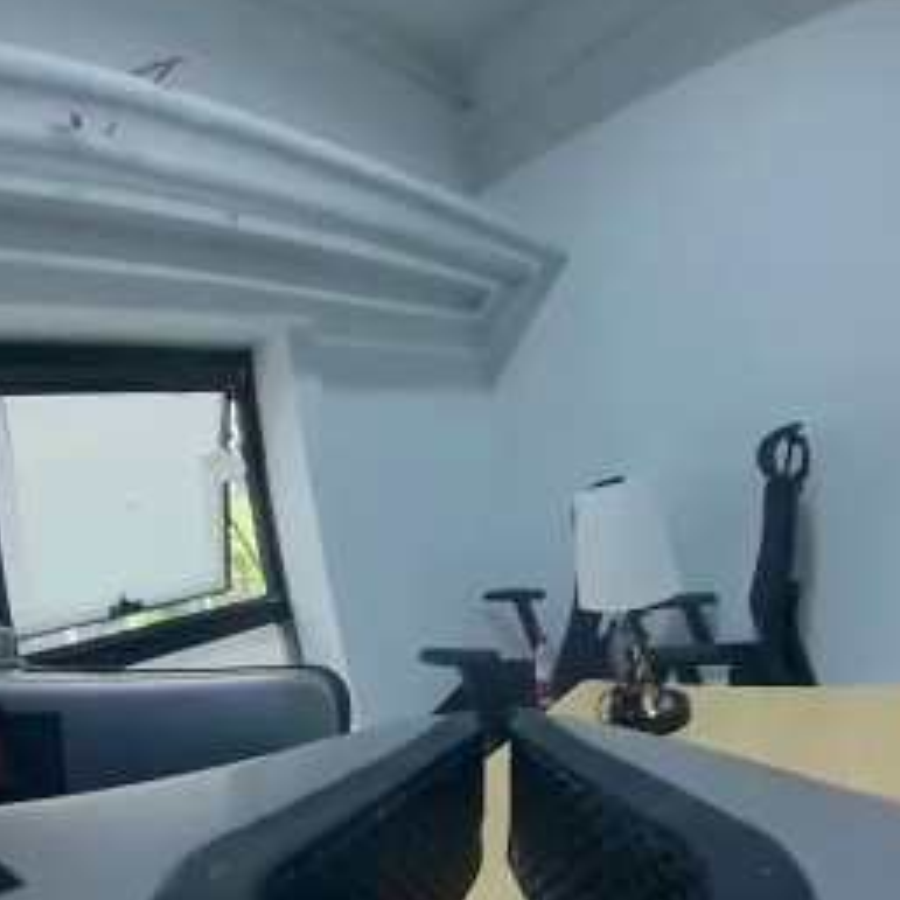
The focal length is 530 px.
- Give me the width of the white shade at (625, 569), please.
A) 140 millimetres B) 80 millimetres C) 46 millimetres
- A
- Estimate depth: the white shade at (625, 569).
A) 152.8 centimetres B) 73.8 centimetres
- B
